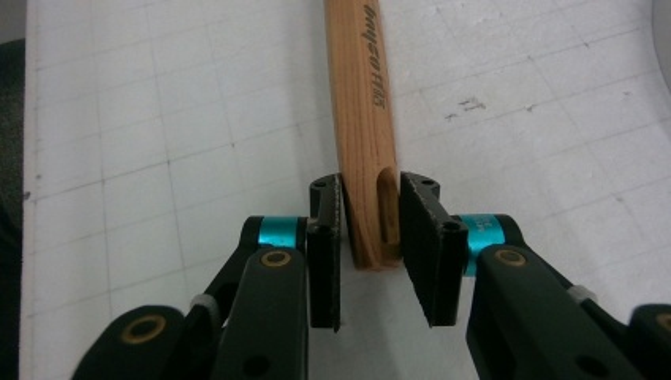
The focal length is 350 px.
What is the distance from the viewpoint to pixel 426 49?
13.5 centimetres

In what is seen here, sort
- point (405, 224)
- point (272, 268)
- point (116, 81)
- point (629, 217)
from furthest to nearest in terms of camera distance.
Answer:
point (116, 81)
point (629, 217)
point (405, 224)
point (272, 268)

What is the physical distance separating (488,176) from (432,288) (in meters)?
0.058

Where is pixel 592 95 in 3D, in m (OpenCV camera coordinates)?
(0.095, -0.035, 0.126)

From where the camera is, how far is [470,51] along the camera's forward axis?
134mm

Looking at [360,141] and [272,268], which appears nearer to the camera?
[272,268]

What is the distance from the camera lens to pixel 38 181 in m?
0.120

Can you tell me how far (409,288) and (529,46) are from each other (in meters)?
0.106

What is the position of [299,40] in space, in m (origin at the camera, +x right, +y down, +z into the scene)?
(-0.014, -0.060, 0.139)

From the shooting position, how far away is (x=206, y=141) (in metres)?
0.123

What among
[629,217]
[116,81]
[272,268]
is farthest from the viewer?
[116,81]

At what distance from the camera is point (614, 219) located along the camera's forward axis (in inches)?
4.30

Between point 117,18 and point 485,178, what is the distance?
162mm

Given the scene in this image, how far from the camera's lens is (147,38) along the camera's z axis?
0.142m

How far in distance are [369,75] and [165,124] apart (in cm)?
7.7

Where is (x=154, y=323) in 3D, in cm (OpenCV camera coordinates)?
(-2.8, 2.1, 5.3)

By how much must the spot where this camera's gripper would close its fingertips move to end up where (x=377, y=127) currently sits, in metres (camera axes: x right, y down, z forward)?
(0.003, -0.024, -0.015)

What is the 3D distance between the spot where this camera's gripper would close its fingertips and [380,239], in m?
0.022

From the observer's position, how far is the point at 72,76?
0.446 feet

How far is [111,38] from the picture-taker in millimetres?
142

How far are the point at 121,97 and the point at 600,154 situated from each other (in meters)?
0.176

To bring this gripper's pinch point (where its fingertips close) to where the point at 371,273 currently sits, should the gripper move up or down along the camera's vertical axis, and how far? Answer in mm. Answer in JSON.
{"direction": "down", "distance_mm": 18}

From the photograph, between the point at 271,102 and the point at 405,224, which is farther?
the point at 271,102

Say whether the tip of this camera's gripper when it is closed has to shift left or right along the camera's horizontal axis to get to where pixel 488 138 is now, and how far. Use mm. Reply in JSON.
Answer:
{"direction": "right", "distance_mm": 45}

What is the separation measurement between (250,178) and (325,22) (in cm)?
7.3

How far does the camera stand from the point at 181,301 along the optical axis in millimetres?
104

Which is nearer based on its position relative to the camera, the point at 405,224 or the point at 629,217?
the point at 405,224
